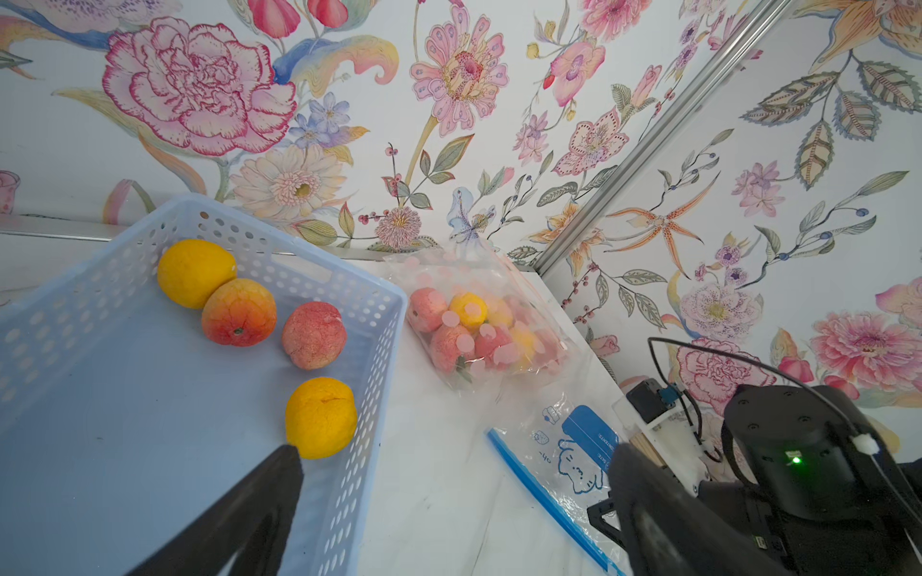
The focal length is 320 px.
**Question:** To get to the yellow citrus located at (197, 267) in this view, which way must the pink peach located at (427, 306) slide, left or right?
**Answer:** Left

**Question:** Would the fingertips undershoot the level of the pink peach were the gripper moved 44 centimetres forward along its axis? Return a boolean.
**Answer:** False

**Question:** From the camera's point of view, does the pink peach need to move closer or farther to get to the yellow citrus?
**Answer:** Closer

